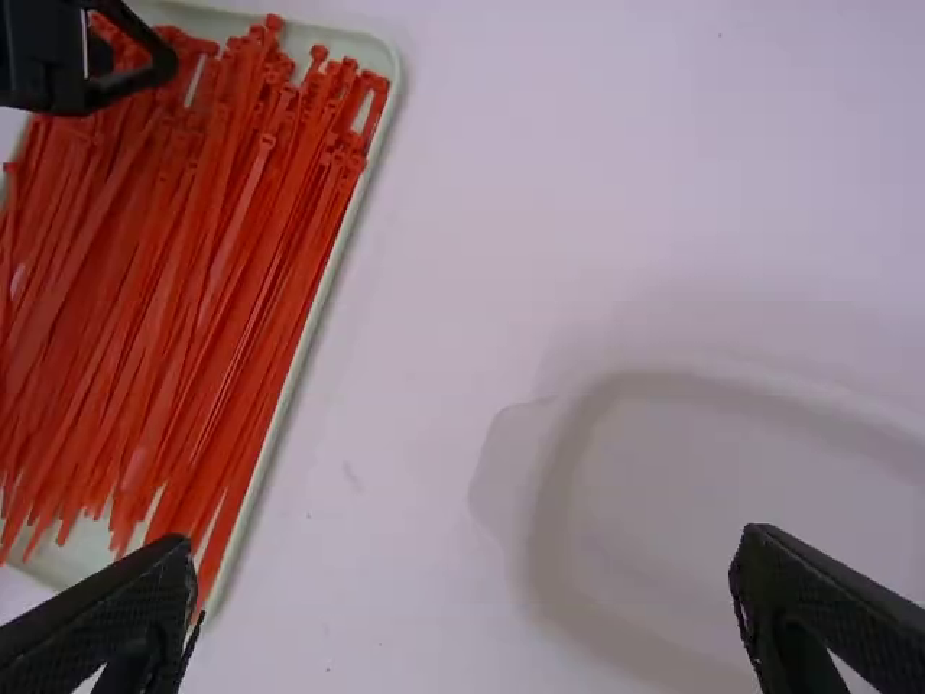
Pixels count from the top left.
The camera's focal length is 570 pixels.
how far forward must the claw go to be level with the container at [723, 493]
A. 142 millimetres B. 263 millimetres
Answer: A
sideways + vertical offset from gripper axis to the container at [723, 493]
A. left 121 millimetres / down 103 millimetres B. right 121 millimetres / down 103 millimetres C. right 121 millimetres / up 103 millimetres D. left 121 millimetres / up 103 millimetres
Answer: B
